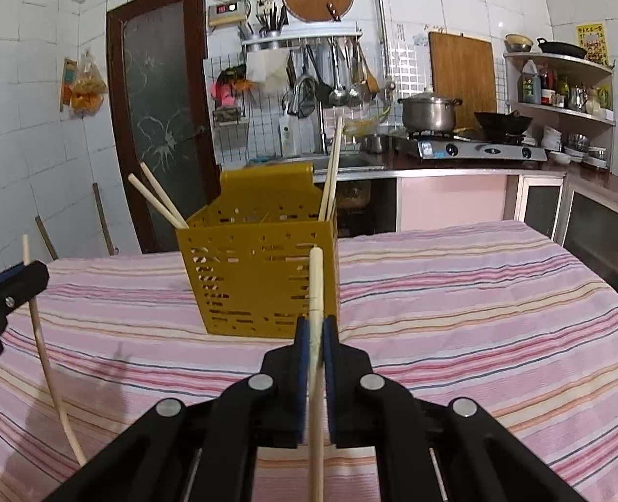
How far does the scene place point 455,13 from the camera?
1153mm

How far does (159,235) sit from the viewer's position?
1.717m

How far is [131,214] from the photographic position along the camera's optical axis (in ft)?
5.382

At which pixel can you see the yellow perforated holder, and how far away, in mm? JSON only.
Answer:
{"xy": [260, 277], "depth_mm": 277}

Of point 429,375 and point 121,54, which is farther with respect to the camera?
point 121,54

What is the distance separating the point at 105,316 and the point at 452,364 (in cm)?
43.0

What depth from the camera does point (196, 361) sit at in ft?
0.902

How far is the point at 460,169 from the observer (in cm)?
98.9

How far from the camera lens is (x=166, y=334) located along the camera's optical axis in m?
0.314

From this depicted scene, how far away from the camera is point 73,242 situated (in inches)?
51.93

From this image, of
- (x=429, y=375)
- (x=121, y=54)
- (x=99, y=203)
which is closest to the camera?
(x=429, y=375)

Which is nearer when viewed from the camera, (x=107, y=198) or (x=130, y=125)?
(x=130, y=125)

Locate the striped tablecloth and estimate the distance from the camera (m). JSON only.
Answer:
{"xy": [508, 315], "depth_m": 0.276}

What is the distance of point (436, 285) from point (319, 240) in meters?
0.185

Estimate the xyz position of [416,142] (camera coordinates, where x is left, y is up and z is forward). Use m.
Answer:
(-0.417, 0.423, 1.061)

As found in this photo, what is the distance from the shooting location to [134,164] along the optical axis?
151.0 cm

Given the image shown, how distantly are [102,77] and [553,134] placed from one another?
2731 mm

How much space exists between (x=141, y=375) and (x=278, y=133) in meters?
1.411

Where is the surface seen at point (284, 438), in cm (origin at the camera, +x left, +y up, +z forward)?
(0.6, -4.8, 6.6)

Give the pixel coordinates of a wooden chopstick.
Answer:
(44, 354)
